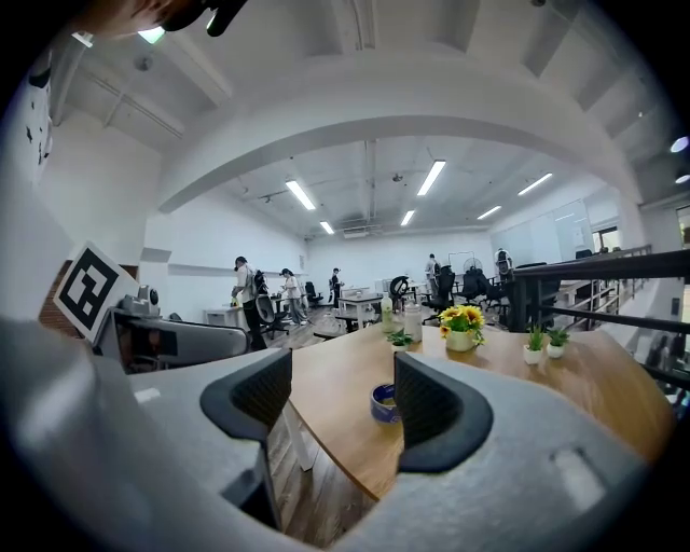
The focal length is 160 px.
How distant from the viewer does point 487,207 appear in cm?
460.4

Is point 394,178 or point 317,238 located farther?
point 317,238

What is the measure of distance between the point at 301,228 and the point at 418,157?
4.42 m

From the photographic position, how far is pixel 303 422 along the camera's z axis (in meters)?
0.30

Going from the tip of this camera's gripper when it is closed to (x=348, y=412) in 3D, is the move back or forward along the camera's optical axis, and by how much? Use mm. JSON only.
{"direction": "forward", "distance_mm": 210}

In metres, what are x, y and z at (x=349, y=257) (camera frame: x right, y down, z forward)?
(0.344, -0.651, 6.084)

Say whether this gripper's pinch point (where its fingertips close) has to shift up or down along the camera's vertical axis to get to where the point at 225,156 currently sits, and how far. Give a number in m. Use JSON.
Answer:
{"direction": "up", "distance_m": 1.117}

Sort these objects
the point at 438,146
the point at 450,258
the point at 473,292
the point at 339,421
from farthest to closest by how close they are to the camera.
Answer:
the point at 450,258 → the point at 473,292 → the point at 438,146 → the point at 339,421

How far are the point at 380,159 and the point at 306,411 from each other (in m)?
4.02

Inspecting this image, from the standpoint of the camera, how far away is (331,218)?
5696 mm

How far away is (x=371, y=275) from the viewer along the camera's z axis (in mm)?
5898

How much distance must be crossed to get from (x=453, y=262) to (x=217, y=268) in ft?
23.04

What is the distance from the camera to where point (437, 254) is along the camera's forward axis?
549.5cm

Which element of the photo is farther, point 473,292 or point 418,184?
point 418,184

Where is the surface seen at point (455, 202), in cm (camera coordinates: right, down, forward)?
(393.9, -248.3, 465.9)

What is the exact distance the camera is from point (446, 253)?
5.42m

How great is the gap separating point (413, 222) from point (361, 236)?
205.8 centimetres

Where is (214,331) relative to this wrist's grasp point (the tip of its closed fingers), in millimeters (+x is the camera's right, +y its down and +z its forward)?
(-99, -5, 7)

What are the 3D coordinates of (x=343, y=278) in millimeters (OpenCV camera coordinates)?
(100, 160, 6056)

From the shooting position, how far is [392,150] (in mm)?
2777

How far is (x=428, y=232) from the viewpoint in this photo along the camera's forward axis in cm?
563.5

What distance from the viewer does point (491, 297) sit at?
2958mm

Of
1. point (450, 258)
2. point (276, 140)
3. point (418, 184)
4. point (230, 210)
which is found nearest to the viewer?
point (276, 140)

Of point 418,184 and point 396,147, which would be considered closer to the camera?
point 396,147

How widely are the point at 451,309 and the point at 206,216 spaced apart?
3767 mm

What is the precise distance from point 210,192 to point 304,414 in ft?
12.77

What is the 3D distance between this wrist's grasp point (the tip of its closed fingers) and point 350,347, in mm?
665
